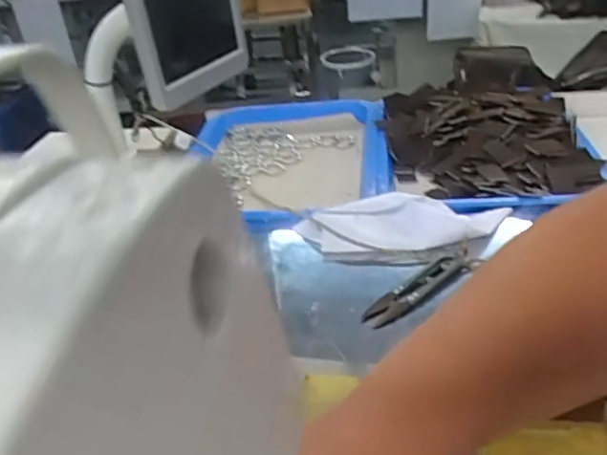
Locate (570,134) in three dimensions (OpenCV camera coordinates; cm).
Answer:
(28.3, -9.9, 60.5)

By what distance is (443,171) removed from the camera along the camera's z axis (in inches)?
24.19

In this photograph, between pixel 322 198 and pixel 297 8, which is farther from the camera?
pixel 297 8

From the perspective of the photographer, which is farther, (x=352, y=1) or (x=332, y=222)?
(x=352, y=1)

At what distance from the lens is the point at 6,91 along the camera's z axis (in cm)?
245.5

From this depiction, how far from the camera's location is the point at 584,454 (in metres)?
0.316

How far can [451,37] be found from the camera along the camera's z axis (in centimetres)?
224.0

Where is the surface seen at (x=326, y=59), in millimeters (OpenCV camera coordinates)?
(108, -789, 2682)

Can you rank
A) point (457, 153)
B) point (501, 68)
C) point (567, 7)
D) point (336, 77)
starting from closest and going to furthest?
point (457, 153) < point (501, 68) < point (567, 7) < point (336, 77)

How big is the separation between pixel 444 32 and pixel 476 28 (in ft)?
0.442

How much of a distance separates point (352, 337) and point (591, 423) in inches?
6.18

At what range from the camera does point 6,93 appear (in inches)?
96.50

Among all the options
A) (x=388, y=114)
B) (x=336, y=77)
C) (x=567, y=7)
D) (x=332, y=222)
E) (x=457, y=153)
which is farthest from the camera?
(x=336, y=77)

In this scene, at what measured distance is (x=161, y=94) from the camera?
1.831 feet

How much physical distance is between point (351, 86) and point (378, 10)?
496 mm

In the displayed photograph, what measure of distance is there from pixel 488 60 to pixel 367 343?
23.57 inches

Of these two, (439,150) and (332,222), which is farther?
(439,150)

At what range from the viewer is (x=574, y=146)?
582mm

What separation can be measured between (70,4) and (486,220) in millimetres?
2434

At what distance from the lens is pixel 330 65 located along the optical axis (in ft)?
8.849

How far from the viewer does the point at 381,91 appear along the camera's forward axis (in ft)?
9.370

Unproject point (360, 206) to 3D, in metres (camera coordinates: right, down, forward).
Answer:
(0.053, -0.019, 0.528)

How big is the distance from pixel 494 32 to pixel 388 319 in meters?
1.808
